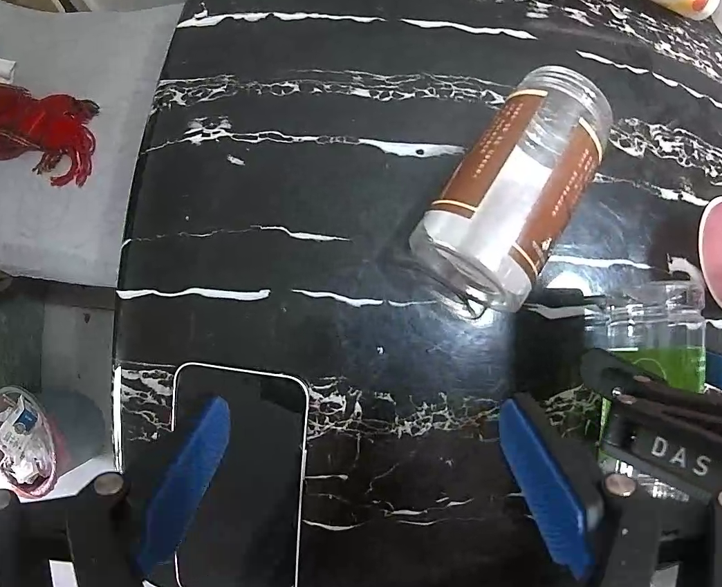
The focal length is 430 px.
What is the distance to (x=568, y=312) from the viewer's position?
0.218 m

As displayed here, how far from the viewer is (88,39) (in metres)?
0.537

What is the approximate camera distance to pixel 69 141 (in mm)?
510

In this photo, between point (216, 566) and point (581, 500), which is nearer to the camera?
point (581, 500)

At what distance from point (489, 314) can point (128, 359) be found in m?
0.201

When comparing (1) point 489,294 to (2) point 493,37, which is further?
(2) point 493,37

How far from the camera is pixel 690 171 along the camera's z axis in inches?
9.02

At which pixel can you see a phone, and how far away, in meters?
(263, 458), 0.202 meters

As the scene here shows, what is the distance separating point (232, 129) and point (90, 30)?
639 mm

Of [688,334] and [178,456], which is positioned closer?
[178,456]

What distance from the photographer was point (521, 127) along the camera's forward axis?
0.557 ft

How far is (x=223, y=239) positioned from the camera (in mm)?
220

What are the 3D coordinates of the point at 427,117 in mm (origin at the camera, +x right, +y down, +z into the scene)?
(38, -101, 228)

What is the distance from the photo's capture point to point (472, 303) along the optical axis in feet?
0.716

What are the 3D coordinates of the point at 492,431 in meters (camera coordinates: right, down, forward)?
(0.069, 0.074, 0.211)

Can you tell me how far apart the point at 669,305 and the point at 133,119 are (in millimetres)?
663

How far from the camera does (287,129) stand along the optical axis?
227 mm

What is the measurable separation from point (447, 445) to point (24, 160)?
0.724 meters
